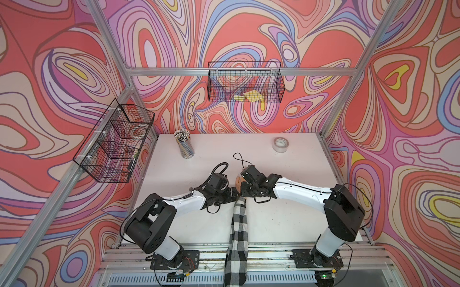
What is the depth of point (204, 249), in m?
0.787
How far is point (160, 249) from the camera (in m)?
0.543
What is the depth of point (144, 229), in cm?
45.2
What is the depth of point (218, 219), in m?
0.866
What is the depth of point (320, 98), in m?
1.066
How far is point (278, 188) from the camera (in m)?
0.592
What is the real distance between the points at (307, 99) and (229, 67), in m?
0.508
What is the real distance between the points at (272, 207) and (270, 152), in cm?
36.1
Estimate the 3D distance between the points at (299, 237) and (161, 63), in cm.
110.1
